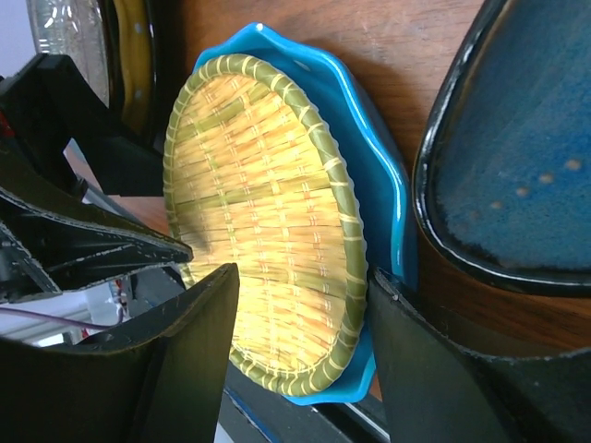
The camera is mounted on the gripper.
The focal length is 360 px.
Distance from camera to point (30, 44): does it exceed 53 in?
no
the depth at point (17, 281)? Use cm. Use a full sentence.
Along the camera's viewing axis, point (17, 281) is 20.6 cm out.
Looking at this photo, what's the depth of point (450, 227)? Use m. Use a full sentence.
From the viewpoint of this photo, point (450, 227) is 0.061 m away.
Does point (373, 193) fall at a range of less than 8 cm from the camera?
no
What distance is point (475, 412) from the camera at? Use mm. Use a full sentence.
In camera coordinates, point (475, 412) has a depth of 58 mm.
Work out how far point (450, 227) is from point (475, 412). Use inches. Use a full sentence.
As the crow flies, point (450, 227) to point (475, 412) is 1.2 in.
